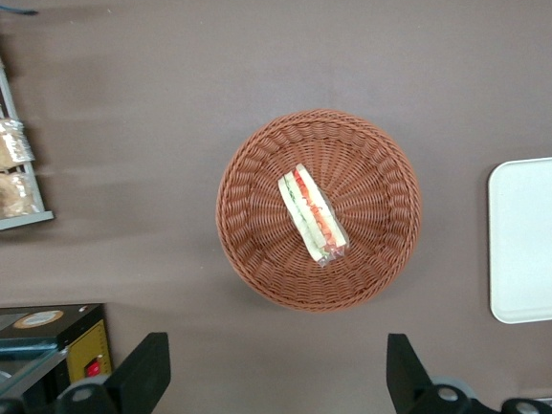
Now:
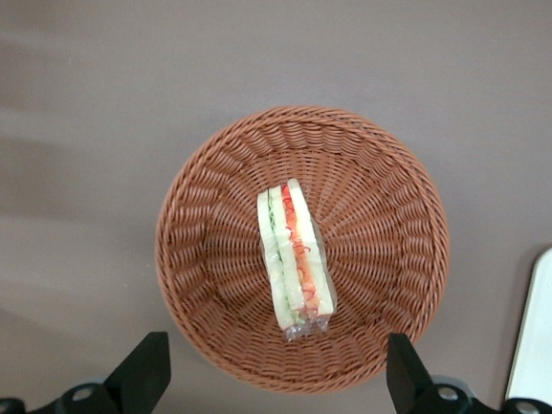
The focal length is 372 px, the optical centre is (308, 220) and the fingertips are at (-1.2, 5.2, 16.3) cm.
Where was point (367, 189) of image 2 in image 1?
[353, 158]
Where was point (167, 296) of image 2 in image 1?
[235, 265]
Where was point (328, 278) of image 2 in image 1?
[339, 224]
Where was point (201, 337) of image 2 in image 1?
[264, 287]
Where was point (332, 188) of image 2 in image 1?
[328, 163]
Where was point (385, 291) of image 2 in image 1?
[383, 226]
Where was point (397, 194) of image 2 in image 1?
[374, 156]
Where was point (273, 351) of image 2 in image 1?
[315, 287]
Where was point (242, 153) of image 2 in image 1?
[260, 155]
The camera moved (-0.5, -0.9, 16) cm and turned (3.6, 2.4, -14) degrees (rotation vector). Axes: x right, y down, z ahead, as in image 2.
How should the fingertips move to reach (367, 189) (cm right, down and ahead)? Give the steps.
Same point in image 1: (353, 158)
Lens distortion: small, but there's too little parallax to triangulate reliably
Estimated depth ≈ 40.2 cm
Right of the camera = (x - centre x) × depth / focal length = (367 - 308) × 40.2 / 372 = 6.4 cm
Down from the camera = (y - centre y) × depth / focal length = (189 - 220) × 40.2 / 372 = -3.4 cm
From the fingertips = (right, down, depth) - fingertips = (6.4, -3.4, 40.2) - (-1.2, 5.2, 16.3) = (7.6, -8.6, 23.9) cm
Between the fingers? no
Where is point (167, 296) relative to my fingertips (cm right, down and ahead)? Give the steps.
Same point in image 1: (235, 265)
Lens distortion: small
Without the rotation = (235, 265) rotated by (-3.6, -2.4, 14) degrees = (206, 268)
Shift in x = 206 - 167 = 39 px
Pixels from centre = 206 - 308 = -102 px
Depth = (focal length × move right - pixels from centre × move ahead) / shift = (372 × (-0.5) - (-102) × 16) / 39 = (-186 - (-1632)) / 39 = 1446 / 39 = 37.1 cm
Right of the camera ≈ -14.2 cm
Down from the camera ≈ 7.7 cm
From the fingertips = (right, down, depth) - fingertips = (-14.2, 7.7, 37.1) - (-1.2, 5.2, 16.3) = (-13.0, 2.5, 20.8) cm
Between the fingers? no
